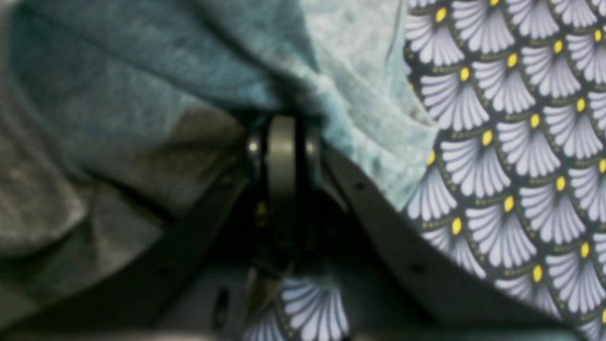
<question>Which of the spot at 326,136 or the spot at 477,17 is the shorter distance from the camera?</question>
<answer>the spot at 326,136</answer>
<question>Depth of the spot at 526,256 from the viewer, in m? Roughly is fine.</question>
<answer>0.13 metres</answer>
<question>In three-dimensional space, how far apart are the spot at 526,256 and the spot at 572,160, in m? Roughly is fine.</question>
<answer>0.05 metres</answer>
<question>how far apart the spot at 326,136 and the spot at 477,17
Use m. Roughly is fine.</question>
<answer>0.09 metres</answer>
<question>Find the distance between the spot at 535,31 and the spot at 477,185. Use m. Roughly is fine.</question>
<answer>0.08 metres</answer>
